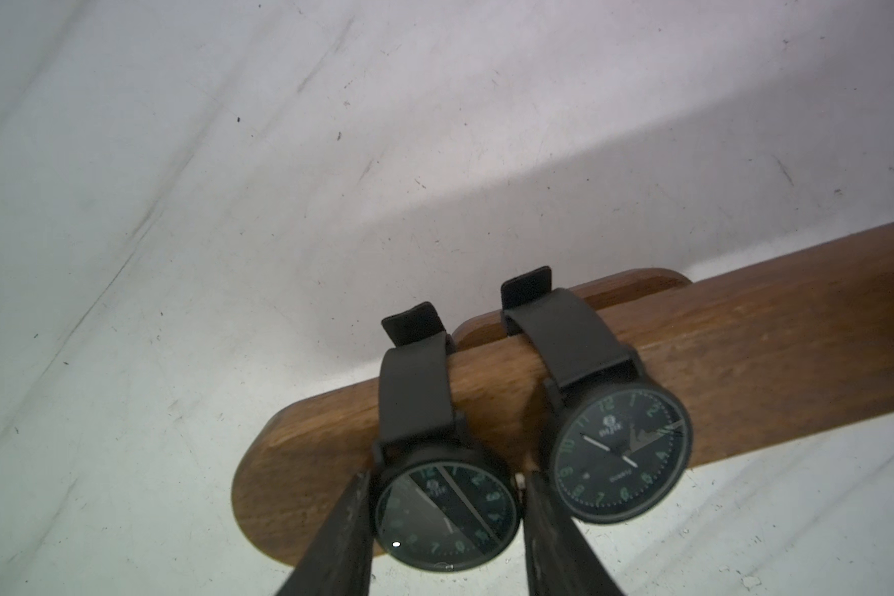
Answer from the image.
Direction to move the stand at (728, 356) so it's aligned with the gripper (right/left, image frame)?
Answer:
left
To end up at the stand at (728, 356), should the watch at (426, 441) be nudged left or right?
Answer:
right
